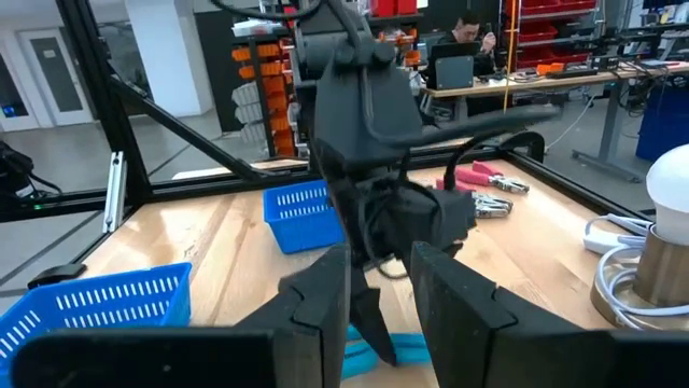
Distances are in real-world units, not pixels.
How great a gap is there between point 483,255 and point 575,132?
382.3 centimetres

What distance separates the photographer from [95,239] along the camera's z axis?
1.808 ft

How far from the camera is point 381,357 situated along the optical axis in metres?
0.274

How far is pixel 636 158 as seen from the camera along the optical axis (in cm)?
271.7

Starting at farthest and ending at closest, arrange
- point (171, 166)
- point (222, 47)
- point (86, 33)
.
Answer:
1. point (222, 47)
2. point (171, 166)
3. point (86, 33)

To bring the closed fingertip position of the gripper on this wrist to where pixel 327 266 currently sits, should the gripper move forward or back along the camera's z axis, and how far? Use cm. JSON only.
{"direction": "back", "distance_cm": 2.4}

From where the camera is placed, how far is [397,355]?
27.9cm

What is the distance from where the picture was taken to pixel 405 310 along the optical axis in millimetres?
338

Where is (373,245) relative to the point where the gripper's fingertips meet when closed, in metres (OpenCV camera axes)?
(0.009, 0.018, 0.152)

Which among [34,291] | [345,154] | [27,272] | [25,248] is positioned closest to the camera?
[345,154]

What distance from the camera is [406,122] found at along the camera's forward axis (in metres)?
0.206

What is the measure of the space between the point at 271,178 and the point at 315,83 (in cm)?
43.2

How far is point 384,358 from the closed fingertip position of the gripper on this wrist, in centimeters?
19.8

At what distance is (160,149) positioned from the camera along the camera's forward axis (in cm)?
353.7

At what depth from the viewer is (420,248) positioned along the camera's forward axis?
3.95 inches

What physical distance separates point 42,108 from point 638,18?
6.880 m

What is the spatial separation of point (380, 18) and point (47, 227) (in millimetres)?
2872

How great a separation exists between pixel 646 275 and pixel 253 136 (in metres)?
2.800

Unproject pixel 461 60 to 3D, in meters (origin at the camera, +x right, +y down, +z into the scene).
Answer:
(0.708, -0.829, 2.141)

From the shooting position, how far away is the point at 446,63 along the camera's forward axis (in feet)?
6.996

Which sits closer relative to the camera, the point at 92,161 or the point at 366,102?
the point at 366,102

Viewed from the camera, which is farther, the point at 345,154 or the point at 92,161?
the point at 92,161

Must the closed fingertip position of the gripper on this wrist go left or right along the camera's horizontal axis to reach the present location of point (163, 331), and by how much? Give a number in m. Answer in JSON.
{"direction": "left", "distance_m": 0.029}

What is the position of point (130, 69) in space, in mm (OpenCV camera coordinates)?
(-2784, -1628, 4469)

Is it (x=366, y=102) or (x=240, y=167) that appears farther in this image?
(x=240, y=167)

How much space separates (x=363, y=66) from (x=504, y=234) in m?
0.329

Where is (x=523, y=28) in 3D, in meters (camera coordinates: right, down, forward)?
(1.825, -1.717, 3.560)
